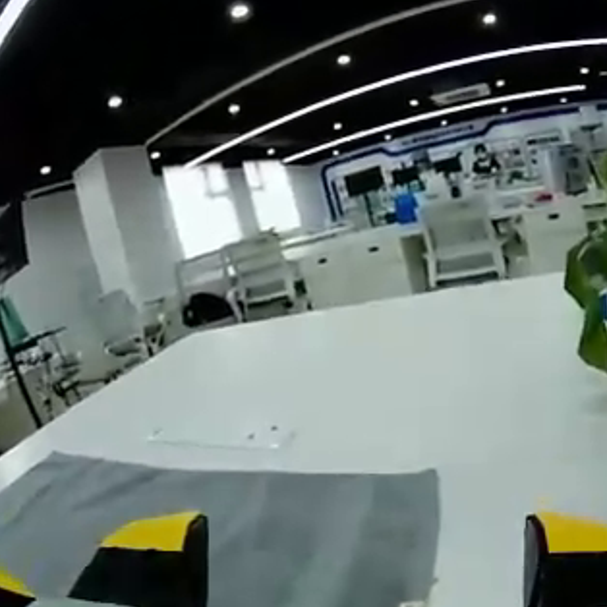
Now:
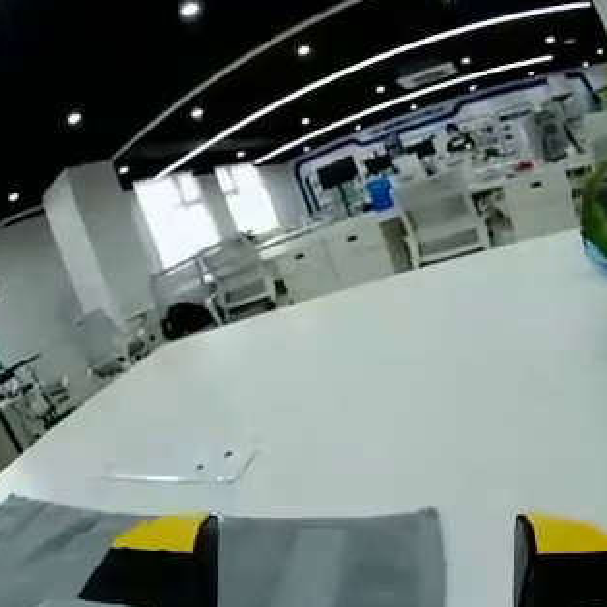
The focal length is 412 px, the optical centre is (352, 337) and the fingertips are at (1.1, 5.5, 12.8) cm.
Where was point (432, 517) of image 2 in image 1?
[433, 476]
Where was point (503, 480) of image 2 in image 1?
[484, 459]
